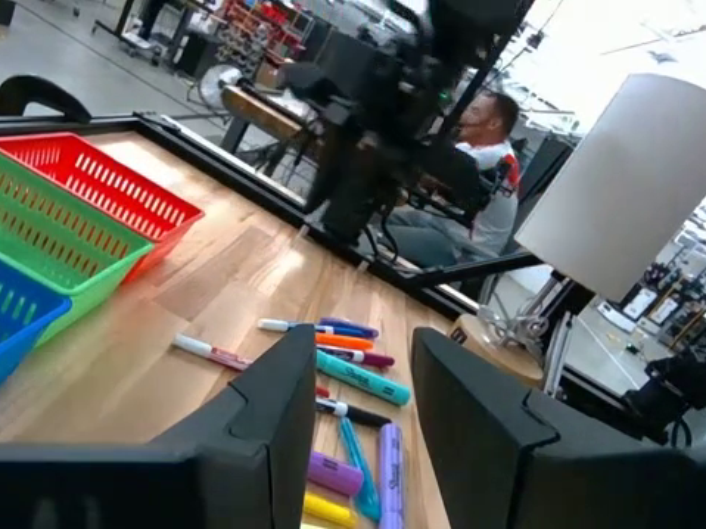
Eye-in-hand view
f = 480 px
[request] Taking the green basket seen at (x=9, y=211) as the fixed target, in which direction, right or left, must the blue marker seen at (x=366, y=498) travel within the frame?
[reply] Left.
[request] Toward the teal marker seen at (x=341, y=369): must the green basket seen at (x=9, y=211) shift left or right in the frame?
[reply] Right.
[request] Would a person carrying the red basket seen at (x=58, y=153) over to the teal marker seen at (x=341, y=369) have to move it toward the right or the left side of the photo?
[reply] Right.
